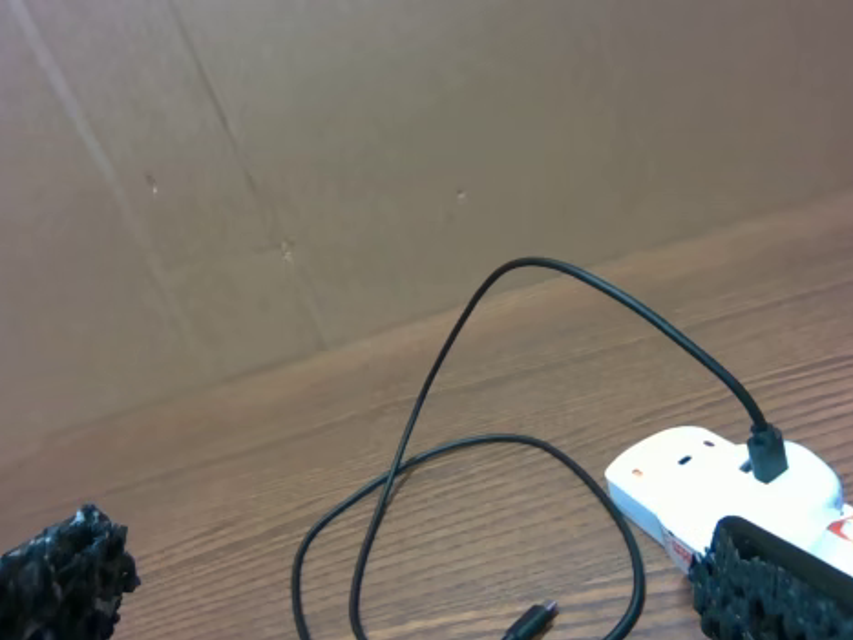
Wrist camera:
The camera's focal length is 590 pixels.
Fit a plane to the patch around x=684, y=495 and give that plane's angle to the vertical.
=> 60°.
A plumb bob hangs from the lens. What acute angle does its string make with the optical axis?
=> 66°.
